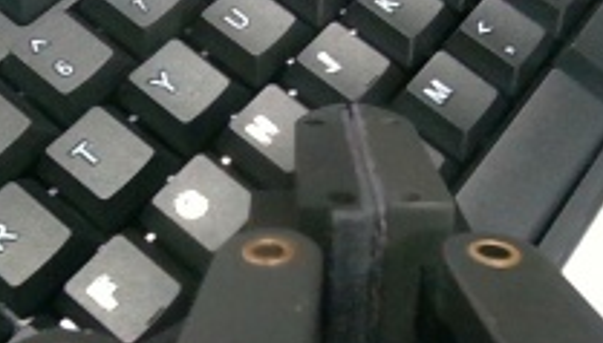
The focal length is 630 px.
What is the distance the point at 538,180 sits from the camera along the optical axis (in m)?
0.114

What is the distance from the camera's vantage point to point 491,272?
0.068 m

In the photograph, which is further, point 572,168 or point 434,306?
point 572,168

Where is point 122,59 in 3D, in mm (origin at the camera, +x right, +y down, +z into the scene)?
(-32, -20, 114)

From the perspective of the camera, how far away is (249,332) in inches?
2.36

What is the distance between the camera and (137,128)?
0.111m

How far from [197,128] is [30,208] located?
0.030 meters

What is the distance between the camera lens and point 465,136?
0.375ft

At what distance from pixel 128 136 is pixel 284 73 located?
3.2cm

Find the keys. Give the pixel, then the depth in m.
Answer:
(53, 87), 0.108 m

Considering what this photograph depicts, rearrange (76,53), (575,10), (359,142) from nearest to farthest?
(359,142) < (76,53) < (575,10)

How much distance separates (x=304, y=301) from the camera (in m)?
0.064

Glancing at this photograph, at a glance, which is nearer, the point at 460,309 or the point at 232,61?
the point at 460,309

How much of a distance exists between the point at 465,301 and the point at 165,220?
5.3cm

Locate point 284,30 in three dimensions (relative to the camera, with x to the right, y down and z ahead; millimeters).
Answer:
(-3, -26, 118)

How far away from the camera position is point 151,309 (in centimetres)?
9.4

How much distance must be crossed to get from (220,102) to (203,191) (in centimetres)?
1.8

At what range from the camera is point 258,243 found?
0.242 ft
